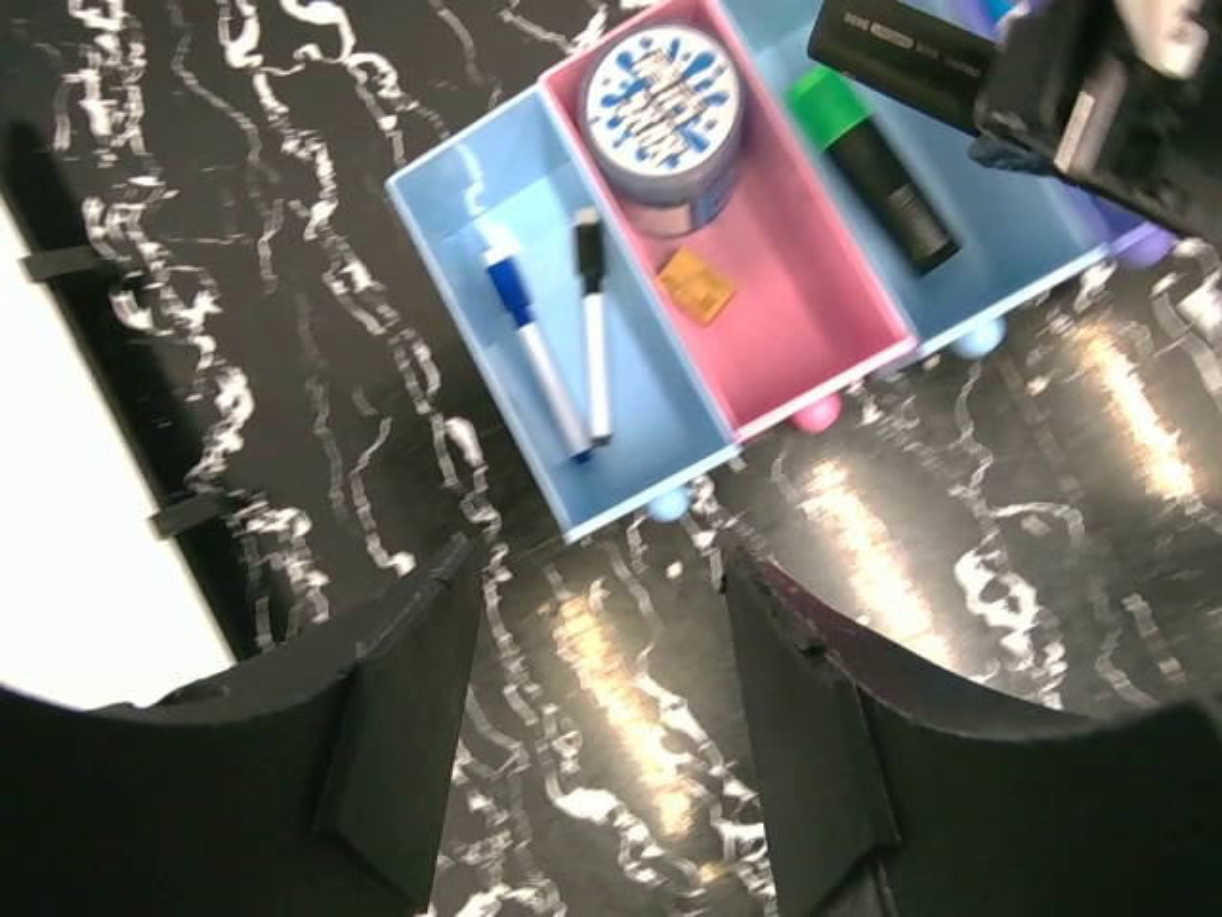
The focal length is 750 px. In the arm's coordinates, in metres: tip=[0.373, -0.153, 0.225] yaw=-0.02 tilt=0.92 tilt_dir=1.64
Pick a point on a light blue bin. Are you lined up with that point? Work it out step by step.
Light blue bin: at (506, 172)
Going straight down, the gripper lands at: (656, 526)
Error right in the image ≈ -0.068 m
Error up in the image ≈ 0.162 m
Image right, in the arm's axes = (cos(yaw), sin(yaw)) = (cos(-0.02), sin(-0.02)) = (1.000, -0.020)
Image up, in the arm's axes = (-sin(yaw), cos(yaw)) = (0.020, 1.000)
Move = error right × image right + error up × image up = -0.068 × (1.000, -0.020) + 0.162 × (0.020, 1.000) = (-0.065, 0.163) m
New position = tip + move = (0.373, -0.153) + (-0.065, 0.163) = (0.308, 0.010) m
Distance to move = √((-0.065)² + 0.163²) = 0.175 m
Lined up (within 0.02 m)? 0.175 ≥ 0.02, so no
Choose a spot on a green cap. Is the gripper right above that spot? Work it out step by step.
Green cap: at (825, 104)
Going straight down, the gripper lands at: (656, 526)
Error right in the image ≈ 0.076 m
Error up in the image ≈ 0.194 m
Image right, in the arm's axes = (cos(yaw), sin(yaw)) = (cos(-0.02), sin(-0.02)) = (1.000, -0.020)
Image up, in the arm's axes = (-sin(yaw), cos(yaw)) = (0.020, 1.000)
Move = error right × image right + error up × image up = 0.076 × (1.000, -0.020) + 0.194 × (0.020, 1.000) = (0.080, 0.192) m
New position = tip + move = (0.373, -0.153) + (0.080, 0.192) = (0.453, 0.039) m
Distance to move = √(0.080² + 0.192²) = 0.208 m
Lined up (within 0.02 m)? 0.208 ≥ 0.02, so no
